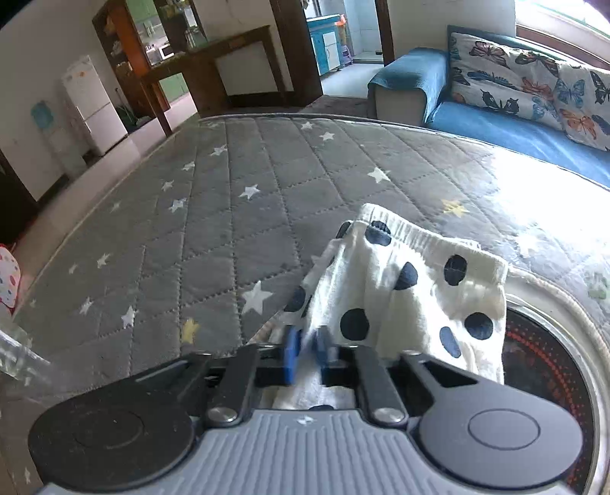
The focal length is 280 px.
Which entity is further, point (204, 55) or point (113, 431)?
point (204, 55)

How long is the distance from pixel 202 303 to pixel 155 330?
0.05 m

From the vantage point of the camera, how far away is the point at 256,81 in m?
2.01

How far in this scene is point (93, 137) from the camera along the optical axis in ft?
8.46

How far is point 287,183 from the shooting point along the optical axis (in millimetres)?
304

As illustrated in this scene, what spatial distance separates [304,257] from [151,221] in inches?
8.81

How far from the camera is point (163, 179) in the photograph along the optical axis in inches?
15.55

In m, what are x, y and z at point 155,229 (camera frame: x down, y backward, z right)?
(-0.044, -0.313, -0.184)

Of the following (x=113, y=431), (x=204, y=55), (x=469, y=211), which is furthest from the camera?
(x=204, y=55)

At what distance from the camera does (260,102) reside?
2.19 meters

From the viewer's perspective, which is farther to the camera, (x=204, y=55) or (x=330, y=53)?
(x=330, y=53)

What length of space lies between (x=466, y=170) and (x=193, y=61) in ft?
6.05

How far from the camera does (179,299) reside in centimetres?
23.5

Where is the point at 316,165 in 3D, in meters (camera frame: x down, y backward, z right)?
(-0.115, -0.315, 0.013)

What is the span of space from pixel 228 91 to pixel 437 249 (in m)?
2.71

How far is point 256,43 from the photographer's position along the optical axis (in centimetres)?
166.3

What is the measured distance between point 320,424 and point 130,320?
0.25 meters

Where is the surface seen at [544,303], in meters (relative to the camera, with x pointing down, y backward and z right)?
(0.030, -0.161, 0.186)

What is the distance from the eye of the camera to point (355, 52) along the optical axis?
2.83 metres

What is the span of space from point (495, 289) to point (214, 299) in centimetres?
20.7

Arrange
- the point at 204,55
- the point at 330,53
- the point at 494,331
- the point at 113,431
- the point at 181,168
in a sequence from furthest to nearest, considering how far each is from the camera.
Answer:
the point at 330,53
the point at 204,55
the point at 181,168
the point at 494,331
the point at 113,431

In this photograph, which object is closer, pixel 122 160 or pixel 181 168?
pixel 181 168

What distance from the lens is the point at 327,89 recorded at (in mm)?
2226
